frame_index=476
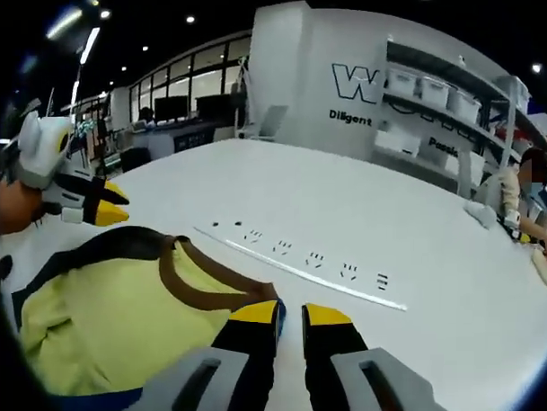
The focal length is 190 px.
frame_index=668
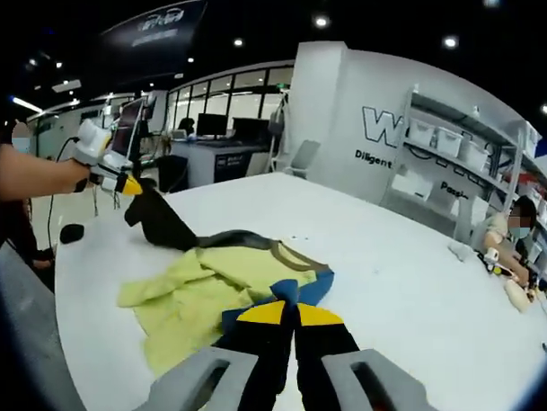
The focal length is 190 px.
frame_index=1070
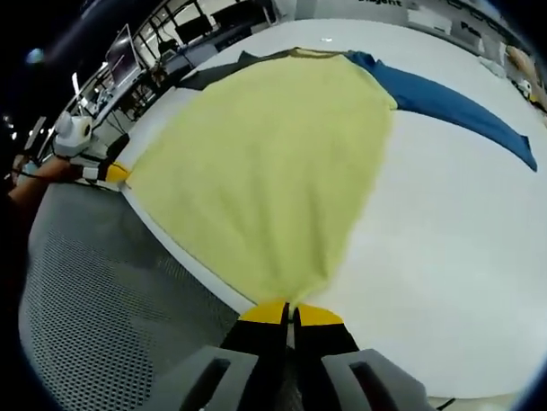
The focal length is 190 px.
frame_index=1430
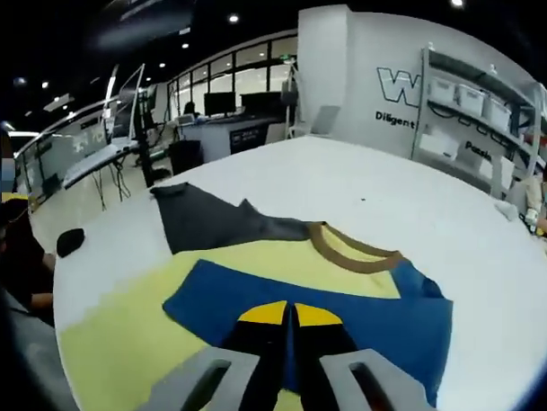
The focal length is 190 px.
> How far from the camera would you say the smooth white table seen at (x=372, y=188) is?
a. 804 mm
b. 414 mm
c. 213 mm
b. 414 mm
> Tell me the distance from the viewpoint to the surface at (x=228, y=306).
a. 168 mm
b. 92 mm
a. 168 mm
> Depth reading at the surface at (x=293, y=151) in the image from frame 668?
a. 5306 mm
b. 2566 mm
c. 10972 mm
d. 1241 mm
b. 2566 mm
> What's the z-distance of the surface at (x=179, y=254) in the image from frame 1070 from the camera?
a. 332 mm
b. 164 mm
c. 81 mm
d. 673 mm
b. 164 mm
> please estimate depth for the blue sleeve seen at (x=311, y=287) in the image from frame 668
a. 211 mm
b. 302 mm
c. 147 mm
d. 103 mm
b. 302 mm
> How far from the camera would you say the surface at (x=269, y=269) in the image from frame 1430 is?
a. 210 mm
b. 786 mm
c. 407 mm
a. 210 mm
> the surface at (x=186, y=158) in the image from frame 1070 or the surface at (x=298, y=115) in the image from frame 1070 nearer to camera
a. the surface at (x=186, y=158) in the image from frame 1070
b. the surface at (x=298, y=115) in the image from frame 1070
b. the surface at (x=298, y=115) in the image from frame 1070
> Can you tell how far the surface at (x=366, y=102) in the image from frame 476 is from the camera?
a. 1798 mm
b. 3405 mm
a. 1798 mm
